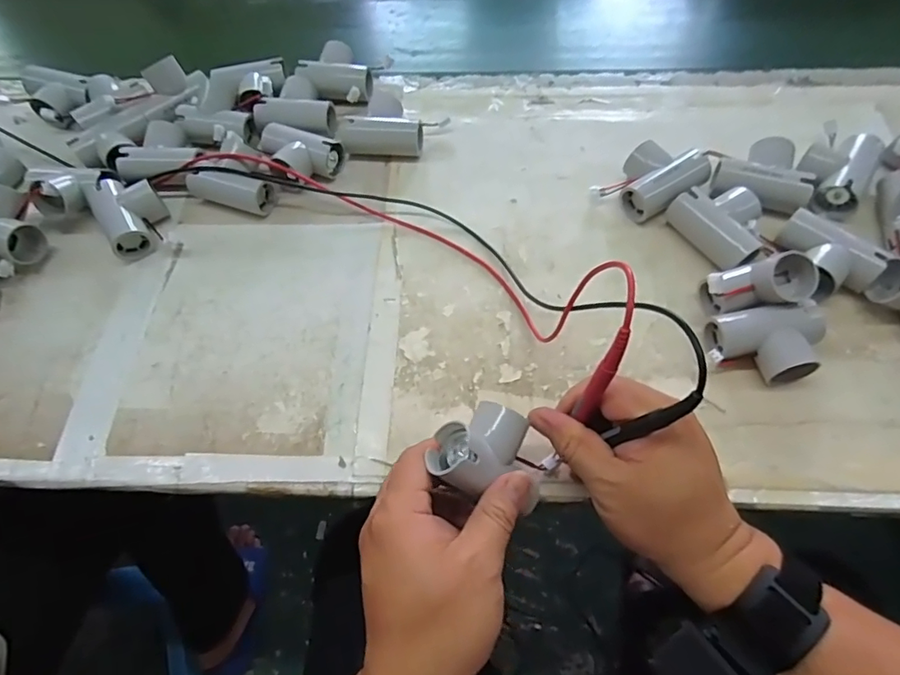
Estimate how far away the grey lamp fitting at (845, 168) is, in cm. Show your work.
Edge pixels: (796, 167), (876, 167)
Physical span: about 7.0 cm
Span in pixels = 876 - 796 = 80 px
Focal length: about 520 px
Distance = focal length * physical span / span in pixels = 520 * 7.0 / 80 = 45.5 cm
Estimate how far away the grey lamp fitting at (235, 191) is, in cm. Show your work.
Edge pixels: (185, 177), (272, 202)
Physical span: about 8.3 cm
Span in pixels = sqrt((272 - 185)^2 + (202 - 177)^2) = 91 px
Distance = focal length * physical span / span in pixels = 520 * 8.3 / 91 = 47.4 cm
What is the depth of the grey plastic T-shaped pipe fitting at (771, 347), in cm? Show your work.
Edge pixels: (704, 346), (825, 332)
Physical span: about 8.8 cm
Span in pixels = sqrt((825 - 704)^2 + (346 - 332)^2) = 122 px
Distance = focal length * physical span / span in pixels = 520 * 8.8 / 122 = 37.5 cm
